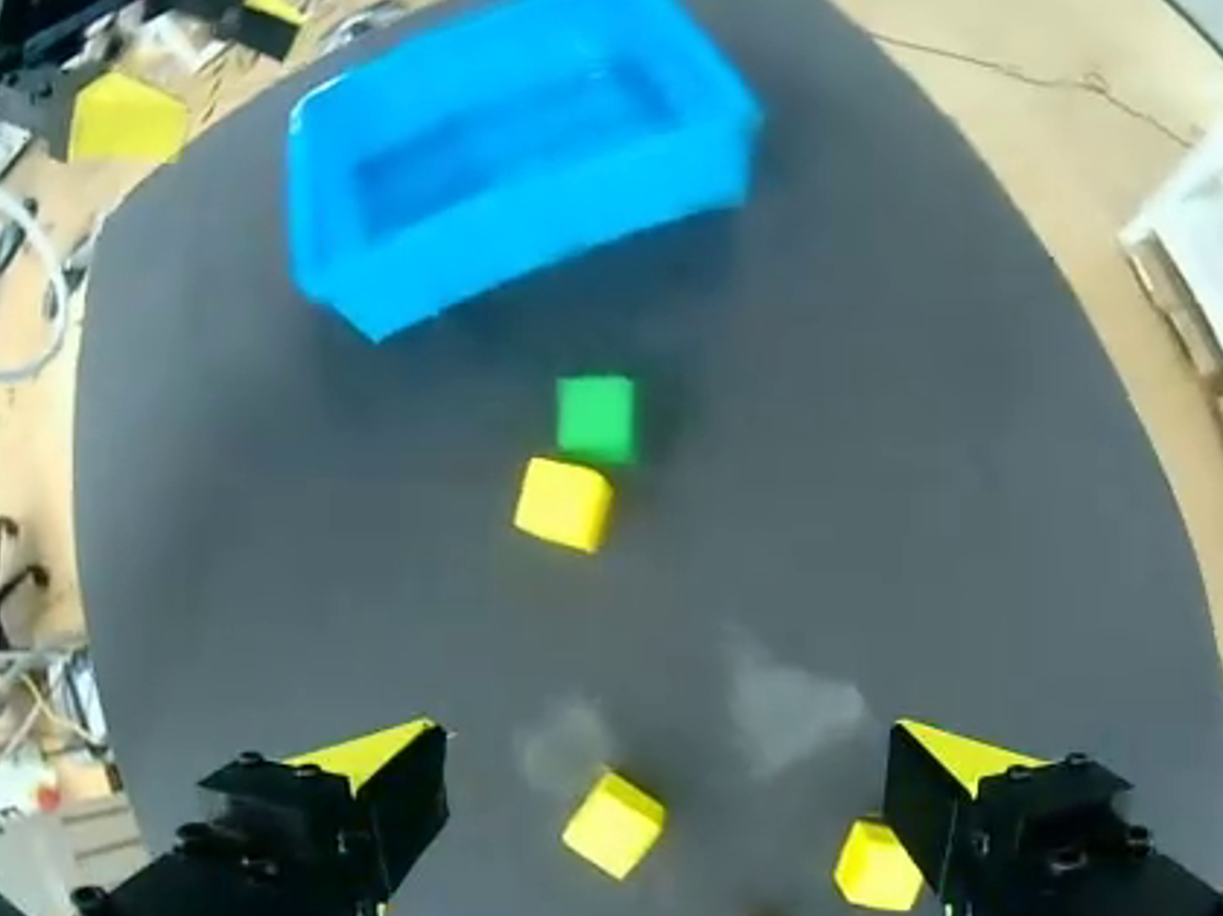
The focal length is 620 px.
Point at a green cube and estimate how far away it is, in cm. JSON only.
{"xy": [593, 404], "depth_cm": 25.4}
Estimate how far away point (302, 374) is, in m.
0.29
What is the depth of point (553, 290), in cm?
29.5
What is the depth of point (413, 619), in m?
0.27
